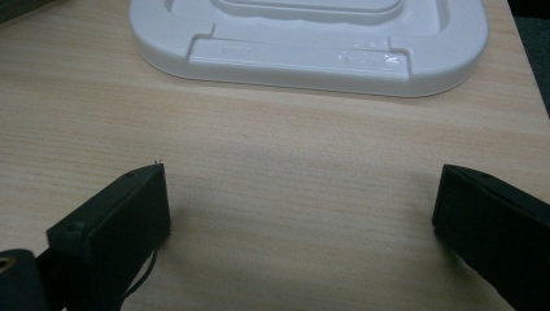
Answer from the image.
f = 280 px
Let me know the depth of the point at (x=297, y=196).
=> 4.1 inches.
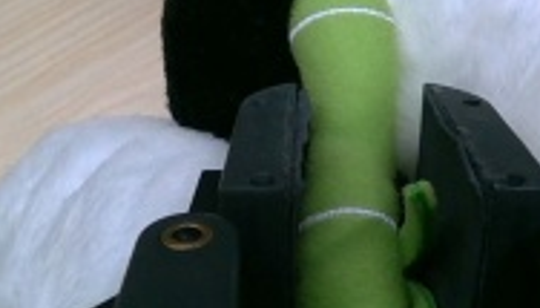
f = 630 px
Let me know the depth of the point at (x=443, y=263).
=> 3.4 inches.
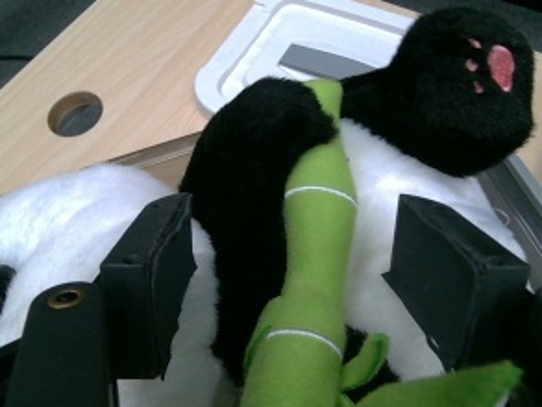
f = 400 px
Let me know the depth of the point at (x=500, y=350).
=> 2.9 inches.
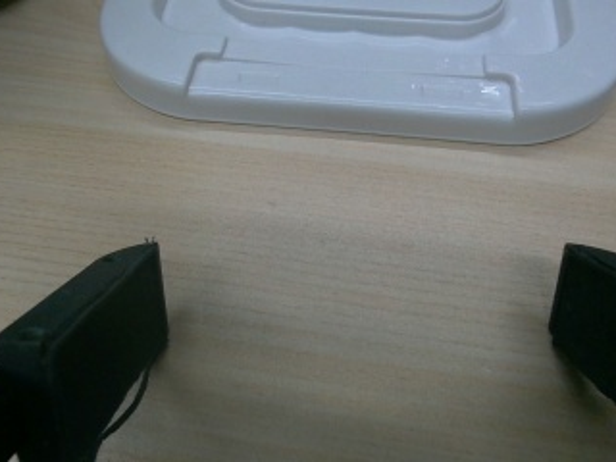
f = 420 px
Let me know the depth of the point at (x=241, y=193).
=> 4.6 inches.
